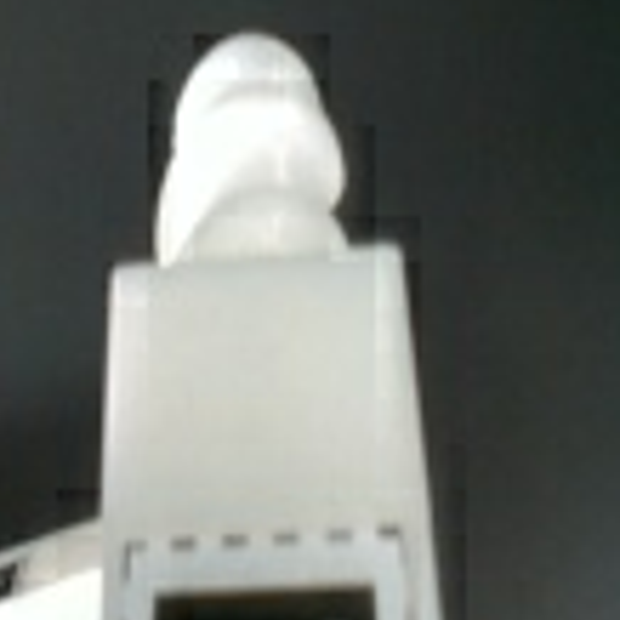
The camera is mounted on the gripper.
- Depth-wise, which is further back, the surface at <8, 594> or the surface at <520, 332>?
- The surface at <520, 332>.
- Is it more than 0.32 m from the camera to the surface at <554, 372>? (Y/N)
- N.
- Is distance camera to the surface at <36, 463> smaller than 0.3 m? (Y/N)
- Y.
